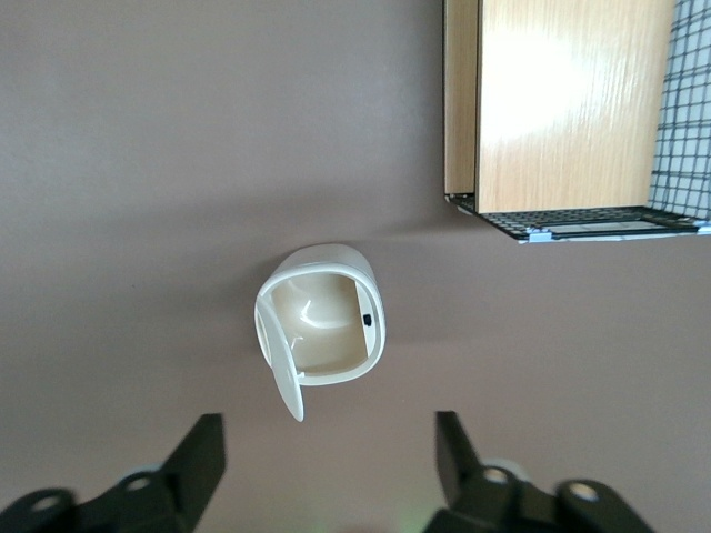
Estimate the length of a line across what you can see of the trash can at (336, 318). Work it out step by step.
Physical span ≈ 14.1 cm
Edges: (261, 352), (381, 299)
Span in pixels = √((381 - 261)² + (352 - 299)²) = 131 px
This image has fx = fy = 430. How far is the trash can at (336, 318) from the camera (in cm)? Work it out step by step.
Distance from the camera = focal length × physical span / span in pixels = 430 × 14.1 / 131 = 46.3 cm
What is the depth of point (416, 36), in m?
0.49
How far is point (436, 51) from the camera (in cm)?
49.9
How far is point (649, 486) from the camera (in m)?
0.68
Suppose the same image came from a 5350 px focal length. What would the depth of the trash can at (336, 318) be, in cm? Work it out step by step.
Distance from the camera = focal length × physical span / span in pixels = 5350 × 14.1 / 131 = 575.8 cm
